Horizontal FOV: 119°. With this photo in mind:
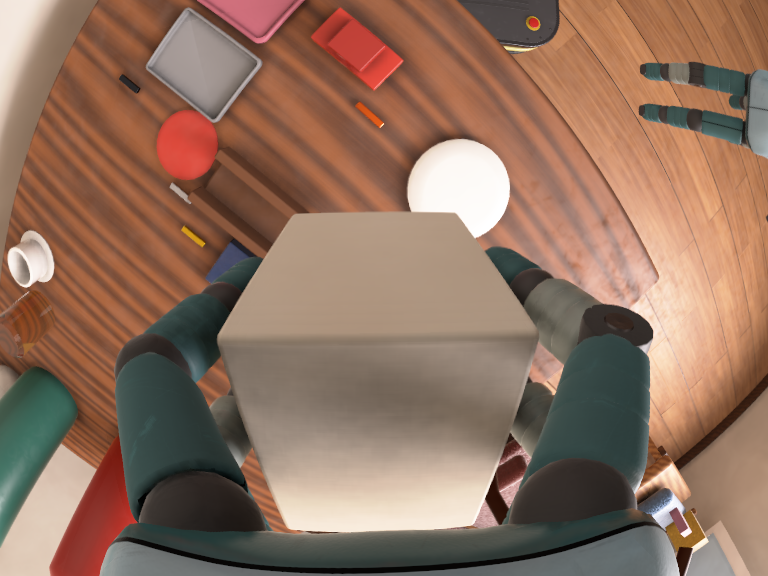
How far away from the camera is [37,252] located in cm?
53.9

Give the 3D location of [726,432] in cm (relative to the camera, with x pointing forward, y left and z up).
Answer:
(217.3, -313.7, -132.3)

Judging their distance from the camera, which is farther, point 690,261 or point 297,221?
point 690,261

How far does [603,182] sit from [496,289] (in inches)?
24.30

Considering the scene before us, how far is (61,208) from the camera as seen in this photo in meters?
0.531

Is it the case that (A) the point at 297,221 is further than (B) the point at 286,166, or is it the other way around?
(B) the point at 286,166

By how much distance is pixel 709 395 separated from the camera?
2.037m

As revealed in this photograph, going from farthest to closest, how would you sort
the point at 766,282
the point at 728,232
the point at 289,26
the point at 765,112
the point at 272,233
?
the point at 766,282 → the point at 728,232 → the point at 272,233 → the point at 289,26 → the point at 765,112

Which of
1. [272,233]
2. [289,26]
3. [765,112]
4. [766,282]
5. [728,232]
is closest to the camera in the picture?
[765,112]

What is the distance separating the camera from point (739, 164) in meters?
1.248

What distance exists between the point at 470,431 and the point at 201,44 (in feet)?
2.009

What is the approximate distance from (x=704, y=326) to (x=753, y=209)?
2.615 ft

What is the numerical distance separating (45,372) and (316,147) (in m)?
0.971

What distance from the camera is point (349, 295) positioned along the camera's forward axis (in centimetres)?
8.8

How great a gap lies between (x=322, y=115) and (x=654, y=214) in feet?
5.302

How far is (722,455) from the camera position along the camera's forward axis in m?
2.083

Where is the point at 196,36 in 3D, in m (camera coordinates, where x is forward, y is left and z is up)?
(0.425, 0.287, 0.385)

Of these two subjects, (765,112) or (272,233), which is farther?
(272,233)

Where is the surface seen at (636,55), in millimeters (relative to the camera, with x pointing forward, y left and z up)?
(1064, -1041, 959)

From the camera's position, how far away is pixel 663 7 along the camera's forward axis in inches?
37.07

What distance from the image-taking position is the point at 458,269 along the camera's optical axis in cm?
10.1

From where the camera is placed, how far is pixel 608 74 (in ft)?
3.655

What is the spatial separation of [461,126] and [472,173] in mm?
75
